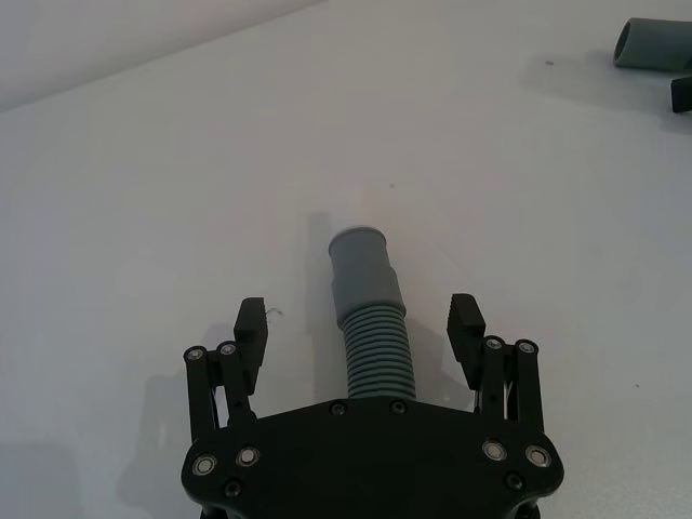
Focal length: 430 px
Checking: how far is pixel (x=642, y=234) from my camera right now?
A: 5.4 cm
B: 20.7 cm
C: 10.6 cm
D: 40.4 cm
B
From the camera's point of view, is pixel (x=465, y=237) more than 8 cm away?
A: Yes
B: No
A
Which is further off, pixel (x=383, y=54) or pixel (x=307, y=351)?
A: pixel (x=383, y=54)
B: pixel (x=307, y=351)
A
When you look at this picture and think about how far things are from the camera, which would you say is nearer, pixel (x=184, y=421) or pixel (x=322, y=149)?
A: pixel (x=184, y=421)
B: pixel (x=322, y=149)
A
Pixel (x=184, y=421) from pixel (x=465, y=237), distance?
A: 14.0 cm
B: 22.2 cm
A
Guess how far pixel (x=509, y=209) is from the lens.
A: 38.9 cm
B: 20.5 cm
B
